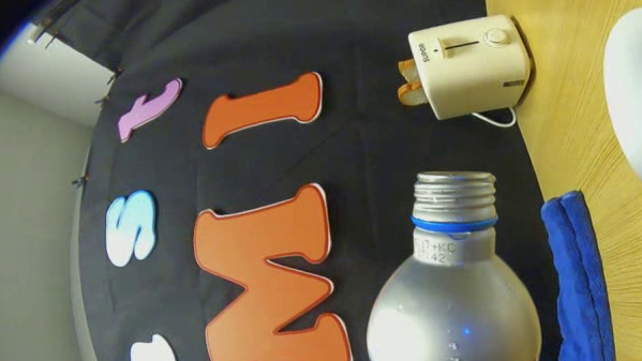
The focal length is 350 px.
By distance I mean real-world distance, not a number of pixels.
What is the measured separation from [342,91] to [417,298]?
590mm

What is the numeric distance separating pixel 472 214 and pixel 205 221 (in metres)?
0.679

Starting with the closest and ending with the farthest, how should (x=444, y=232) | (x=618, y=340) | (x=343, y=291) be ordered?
(x=444, y=232)
(x=618, y=340)
(x=343, y=291)

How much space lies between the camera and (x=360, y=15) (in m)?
0.609

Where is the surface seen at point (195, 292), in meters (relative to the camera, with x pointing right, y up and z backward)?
(-0.271, -0.231, -0.638)

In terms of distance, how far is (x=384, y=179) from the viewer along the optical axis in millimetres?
604

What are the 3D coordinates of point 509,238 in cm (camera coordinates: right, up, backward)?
(29.7, -9.9, -47.7)

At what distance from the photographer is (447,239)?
8.9cm

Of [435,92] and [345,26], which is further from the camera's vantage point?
[345,26]

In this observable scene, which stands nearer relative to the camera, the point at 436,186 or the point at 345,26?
the point at 436,186

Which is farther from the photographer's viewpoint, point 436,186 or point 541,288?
point 541,288

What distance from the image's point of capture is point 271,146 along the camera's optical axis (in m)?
0.685

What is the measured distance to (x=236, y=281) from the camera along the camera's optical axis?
603 millimetres

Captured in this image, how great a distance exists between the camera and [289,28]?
66.2 cm

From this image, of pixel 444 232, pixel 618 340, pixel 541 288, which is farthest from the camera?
pixel 541 288

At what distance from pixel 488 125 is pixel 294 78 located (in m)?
0.386

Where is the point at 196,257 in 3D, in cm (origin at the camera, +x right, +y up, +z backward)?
(-26.5, -15.8, -66.5)

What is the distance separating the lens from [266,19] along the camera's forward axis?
676mm

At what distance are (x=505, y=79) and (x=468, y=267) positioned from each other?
15.44 inches

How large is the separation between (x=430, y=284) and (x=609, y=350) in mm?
324

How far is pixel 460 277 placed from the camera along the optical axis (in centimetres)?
8.7

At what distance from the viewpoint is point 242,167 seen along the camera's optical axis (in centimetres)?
70.2
